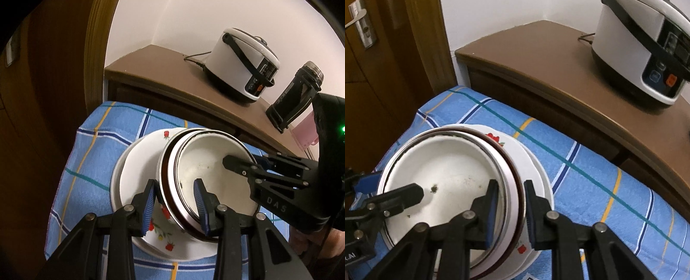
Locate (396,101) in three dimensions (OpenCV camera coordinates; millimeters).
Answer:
(-378, -123, 383)

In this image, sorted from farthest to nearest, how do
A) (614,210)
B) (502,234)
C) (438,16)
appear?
(438,16)
(614,210)
(502,234)

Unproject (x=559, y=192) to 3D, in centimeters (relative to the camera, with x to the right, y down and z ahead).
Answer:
(4.9, 6.0, 17.3)

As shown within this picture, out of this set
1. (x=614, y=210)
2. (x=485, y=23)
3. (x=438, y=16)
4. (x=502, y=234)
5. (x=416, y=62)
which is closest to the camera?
(x=502, y=234)

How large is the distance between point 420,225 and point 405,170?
2.79 inches

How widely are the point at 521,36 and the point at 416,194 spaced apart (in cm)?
38.3

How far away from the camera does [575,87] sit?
0.218m

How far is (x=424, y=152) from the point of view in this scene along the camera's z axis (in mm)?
118

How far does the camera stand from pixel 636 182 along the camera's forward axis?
0.182 m

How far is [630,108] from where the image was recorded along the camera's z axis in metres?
0.207

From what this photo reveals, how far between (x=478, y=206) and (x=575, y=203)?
0.128m

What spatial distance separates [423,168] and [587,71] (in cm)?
29.3

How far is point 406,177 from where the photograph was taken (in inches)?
4.43

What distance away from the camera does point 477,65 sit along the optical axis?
0.268m

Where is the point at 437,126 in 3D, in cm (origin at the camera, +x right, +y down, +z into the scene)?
(-11.9, -2.1, 21.6)

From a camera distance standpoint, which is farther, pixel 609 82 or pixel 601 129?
pixel 609 82

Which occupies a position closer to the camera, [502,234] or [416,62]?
[502,234]

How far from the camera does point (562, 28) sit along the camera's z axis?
0.405 m

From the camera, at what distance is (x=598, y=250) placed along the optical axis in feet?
0.169

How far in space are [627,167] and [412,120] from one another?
63.0cm

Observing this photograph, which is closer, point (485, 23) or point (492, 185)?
point (492, 185)

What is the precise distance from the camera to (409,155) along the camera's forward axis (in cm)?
10.9

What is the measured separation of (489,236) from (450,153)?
3.27 inches
